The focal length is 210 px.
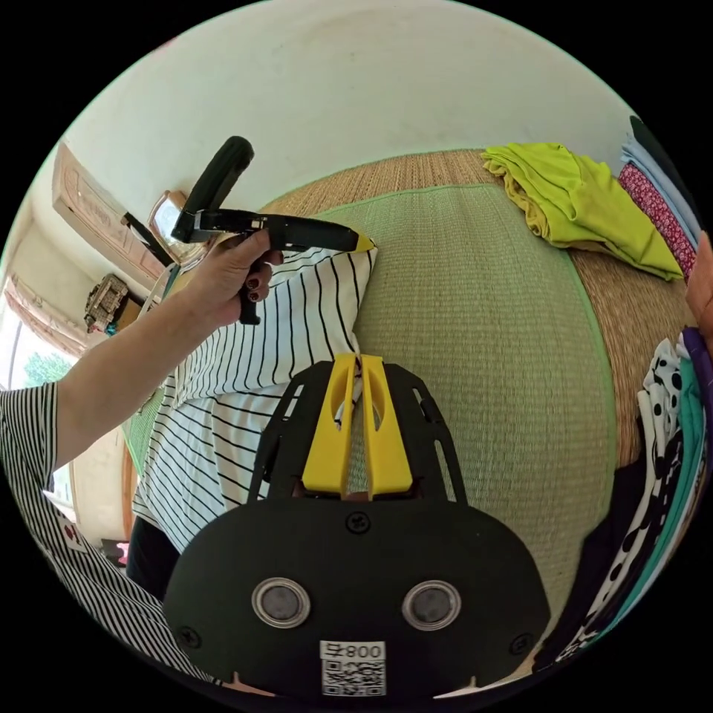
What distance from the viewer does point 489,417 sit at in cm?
14.3

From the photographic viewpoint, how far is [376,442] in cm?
7.1

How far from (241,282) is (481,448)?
0.253 metres

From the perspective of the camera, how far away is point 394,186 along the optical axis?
1.100ft

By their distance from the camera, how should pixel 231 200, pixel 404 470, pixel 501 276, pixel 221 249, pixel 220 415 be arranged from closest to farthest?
1. pixel 404 470
2. pixel 221 249
3. pixel 501 276
4. pixel 220 415
5. pixel 231 200

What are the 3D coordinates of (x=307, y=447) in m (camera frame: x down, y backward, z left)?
(0.031, -0.068, 0.018)

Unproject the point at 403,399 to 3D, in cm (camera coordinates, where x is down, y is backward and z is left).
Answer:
(1.7, -8.8, -2.0)

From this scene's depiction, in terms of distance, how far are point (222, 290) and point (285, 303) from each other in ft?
0.407

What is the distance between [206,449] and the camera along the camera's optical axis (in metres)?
0.247

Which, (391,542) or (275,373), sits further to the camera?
(275,373)

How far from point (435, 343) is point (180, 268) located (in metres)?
1.298

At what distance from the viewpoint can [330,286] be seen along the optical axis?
25.4 centimetres

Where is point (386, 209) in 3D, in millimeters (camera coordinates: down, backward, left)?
(-259, -300, -49)

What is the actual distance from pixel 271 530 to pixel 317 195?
627 millimetres

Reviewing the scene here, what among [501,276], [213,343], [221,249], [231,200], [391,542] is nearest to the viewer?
[391,542]

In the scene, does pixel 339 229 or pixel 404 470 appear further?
pixel 339 229

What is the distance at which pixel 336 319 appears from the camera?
22.2 centimetres

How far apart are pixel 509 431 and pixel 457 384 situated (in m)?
0.059

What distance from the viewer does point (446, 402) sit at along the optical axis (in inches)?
6.34

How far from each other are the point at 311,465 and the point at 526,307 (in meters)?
0.221

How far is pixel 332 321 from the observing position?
8.83 inches

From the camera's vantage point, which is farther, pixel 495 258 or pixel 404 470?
pixel 495 258

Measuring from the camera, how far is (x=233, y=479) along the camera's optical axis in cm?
20.9
